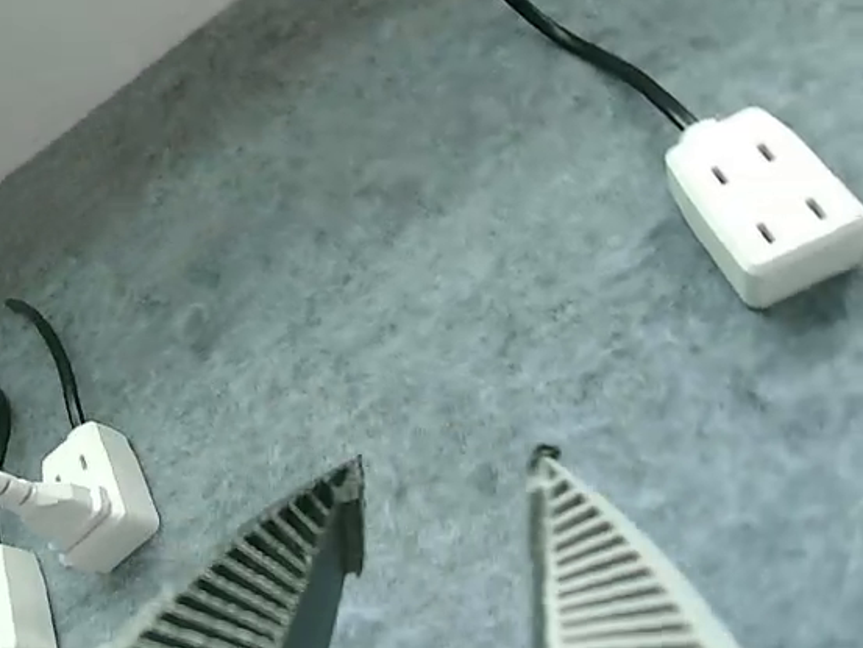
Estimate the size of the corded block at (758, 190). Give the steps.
Real span ≈ 5.2 cm
Edge pixels: (709, 121), (822, 280)
Span in the image = √((822 - 709)² + (280 - 121)²) = 195 px
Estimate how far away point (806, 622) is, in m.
0.149
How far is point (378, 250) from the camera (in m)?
0.254
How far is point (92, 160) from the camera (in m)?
0.384
